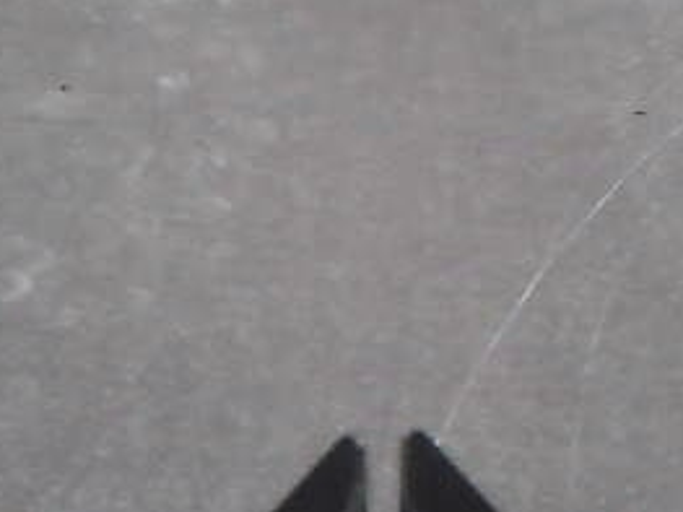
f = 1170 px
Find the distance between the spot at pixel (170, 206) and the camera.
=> around 389 mm
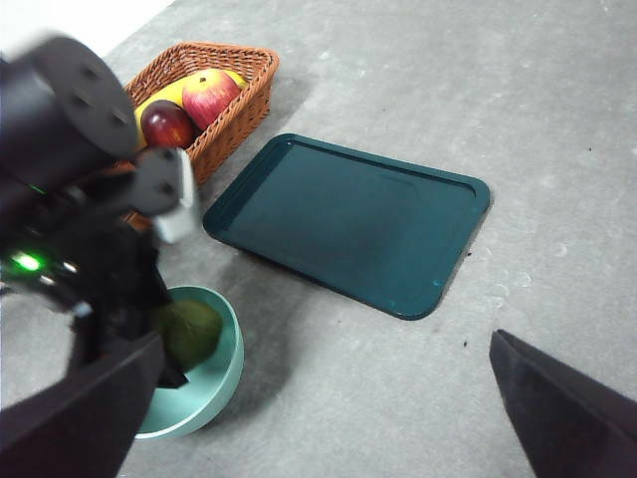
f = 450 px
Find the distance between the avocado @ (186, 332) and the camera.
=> around 330 mm
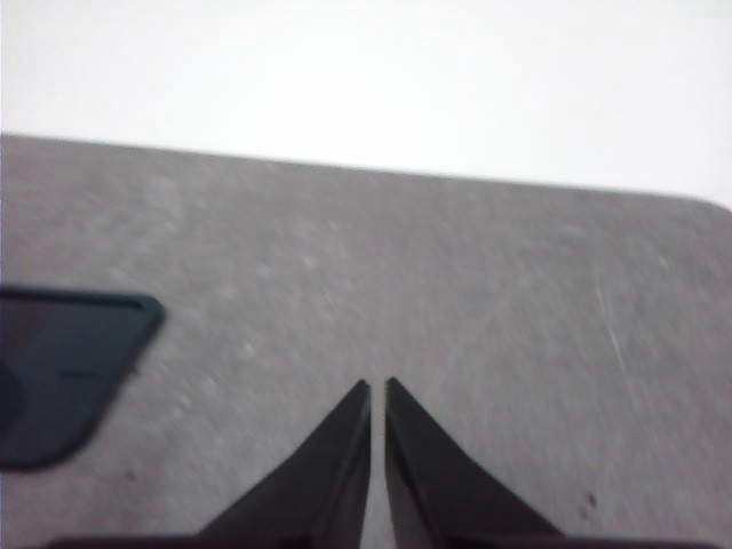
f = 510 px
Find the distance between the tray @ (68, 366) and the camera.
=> around 344 mm
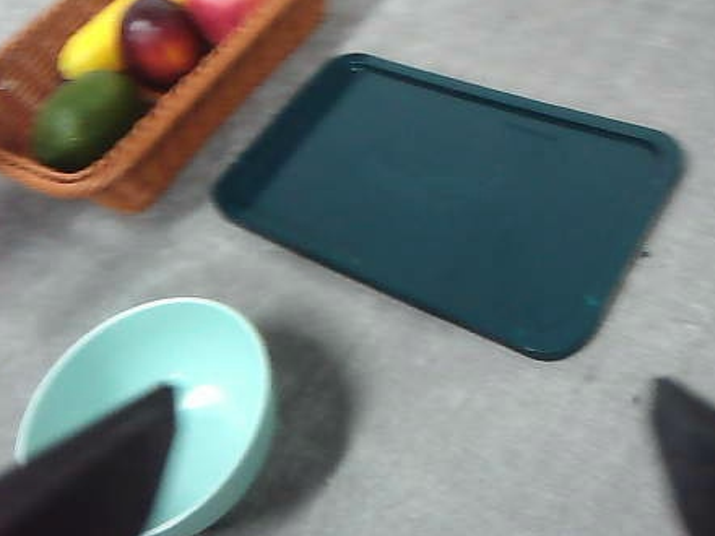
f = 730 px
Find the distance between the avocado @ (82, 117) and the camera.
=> around 494 mm
